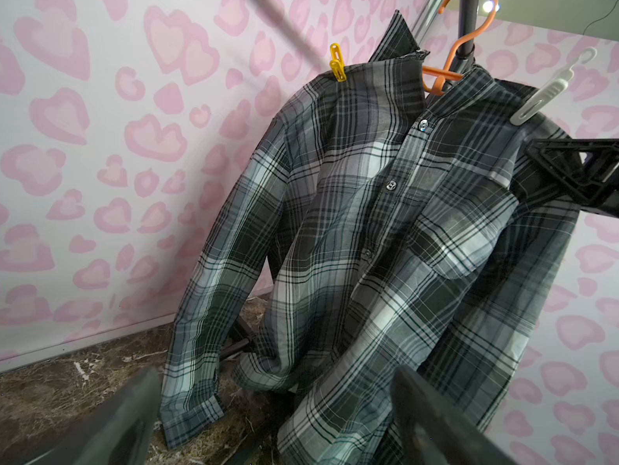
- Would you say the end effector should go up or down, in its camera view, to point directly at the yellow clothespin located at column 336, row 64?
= up
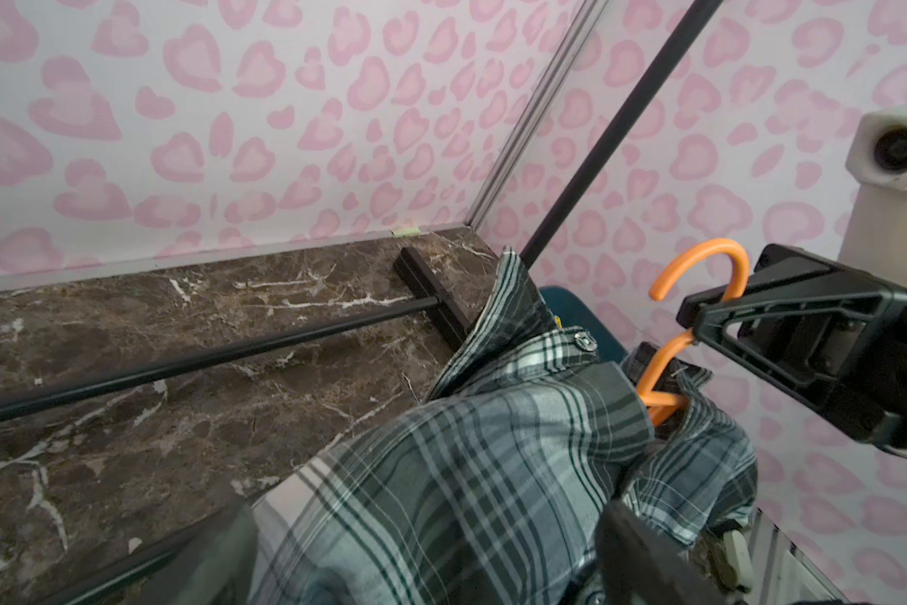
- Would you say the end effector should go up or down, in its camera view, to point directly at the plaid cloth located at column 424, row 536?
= down
